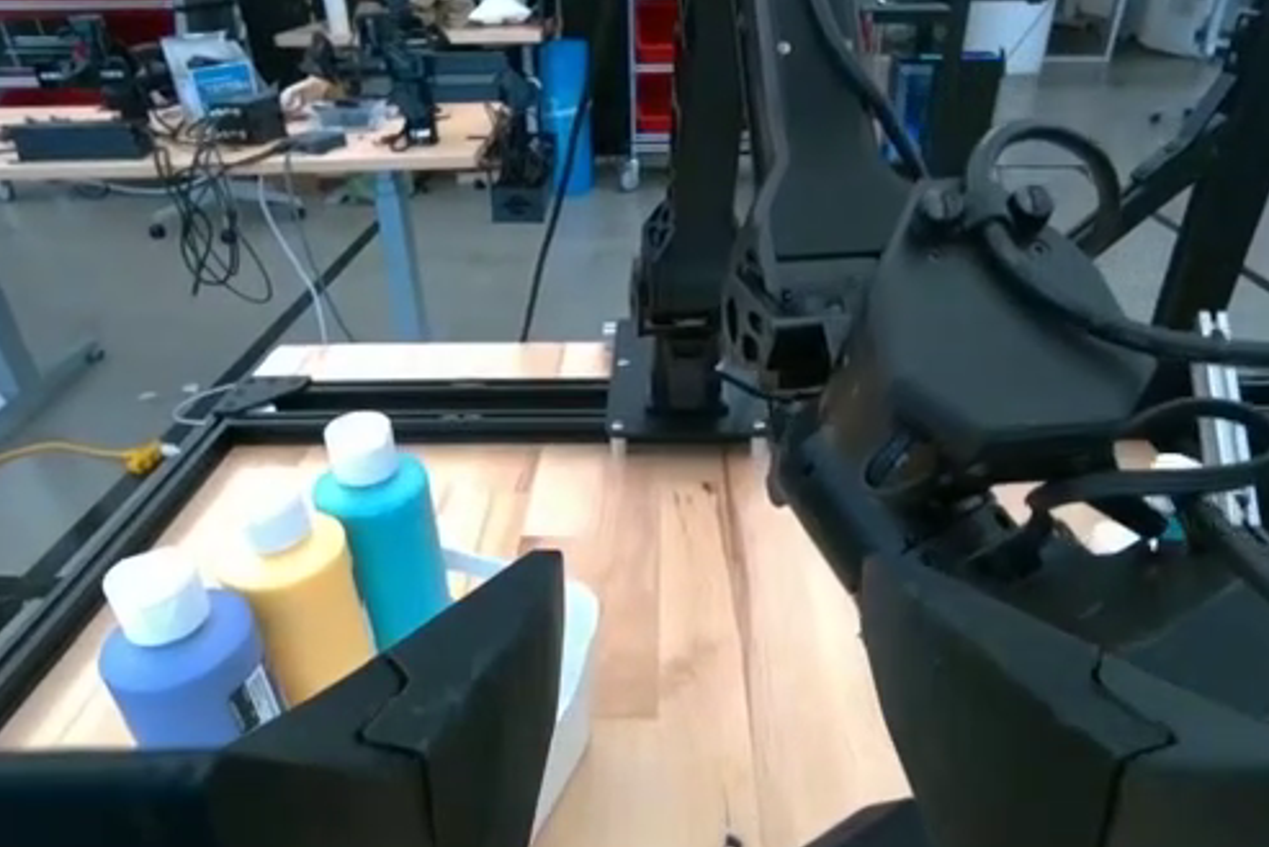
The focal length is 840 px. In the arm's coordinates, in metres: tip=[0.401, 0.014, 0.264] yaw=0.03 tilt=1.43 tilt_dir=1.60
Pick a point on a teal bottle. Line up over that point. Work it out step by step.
Teal bottle: pixel (374, 498)
Spot straight below the gripper: below the picture
Offset right in the picture: about -0.125 m
Offset up in the picture: about 0.210 m
Picture right, in the arm's axes = (cos(yaw), sin(yaw)) = (cos(0.03), sin(0.03)) = (1.000, 0.030)
Picture up, in the arm's axes = (-sin(yaw), cos(yaw)) = (-0.030, 1.000)
Move = offset right * picture right + offset up * picture up = -0.125 * (1.000, 0.030) + 0.210 * (-0.030, 1.000) = (-0.131, 0.206) m
Goal = tip + move = (0.401, 0.014) + (-0.131, 0.206) = (0.270, 0.220) m
Distance to move = sqrt((-0.131)^2 + 0.206^2) = 0.244 m
Lined up to begin with (within 0.02 m)? 0.244 >= 0.02, so no
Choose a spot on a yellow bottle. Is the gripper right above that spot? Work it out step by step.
Yellow bottle: pixel (284, 570)
Spot straight below the gripper: below the picture
Offset right in the picture: about -0.142 m
Offset up in the picture: about 0.157 m
Picture right, in the arm's axes = (cos(yaw), sin(yaw)) = (cos(0.03), sin(0.03)) = (1.000, 0.030)
Picture up, in the arm's axes = (-sin(yaw), cos(yaw)) = (-0.030, 1.000)
Move = offset right * picture right + offset up * picture up = -0.142 * (1.000, 0.030) + 0.157 * (-0.030, 1.000) = (-0.147, 0.153) m
Goal = tip + move = (0.401, 0.014) + (-0.147, 0.153) = (0.254, 0.167) m
Distance to move = sqrt((-0.147)^2 + 0.153^2) = 0.212 m
Lined up (within 0.02 m)? 0.212 >= 0.02, so no
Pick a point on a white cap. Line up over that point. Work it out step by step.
White cap: pixel (153, 583)
Spot straight below the gripper: below the picture
Offset right in the picture: about -0.172 m
Offset up in the picture: about 0.129 m
Picture right, in the arm's axes = (cos(yaw), sin(yaw)) = (cos(0.03), sin(0.03)) = (1.000, 0.030)
Picture up, in the arm's axes = (-sin(yaw), cos(yaw)) = (-0.030, 1.000)
Move = offset right * picture right + offset up * picture up = -0.172 * (1.000, 0.030) + 0.129 * (-0.030, 1.000) = (-0.176, 0.124) m
Goal = tip + move = (0.401, 0.014) + (-0.176, 0.124) = (0.225, 0.138) m
Distance to move = sqrt((-0.176)^2 + 0.124^2) = 0.215 m
Lined up to begin with (within 0.02 m)? 0.215 >= 0.02, so no
